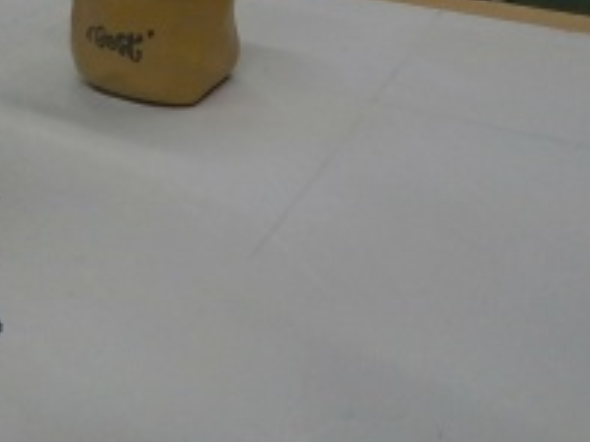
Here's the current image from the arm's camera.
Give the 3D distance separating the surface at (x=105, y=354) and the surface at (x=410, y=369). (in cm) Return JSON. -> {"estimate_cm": 8.9}
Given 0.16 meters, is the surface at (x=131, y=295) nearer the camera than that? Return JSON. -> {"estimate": false}
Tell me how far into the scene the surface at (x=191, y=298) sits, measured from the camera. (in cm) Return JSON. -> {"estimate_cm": 20.9}
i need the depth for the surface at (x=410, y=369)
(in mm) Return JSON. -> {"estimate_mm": 191}
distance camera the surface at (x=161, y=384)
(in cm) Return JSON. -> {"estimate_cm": 18.2}
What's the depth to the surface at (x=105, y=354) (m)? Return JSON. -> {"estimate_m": 0.189}
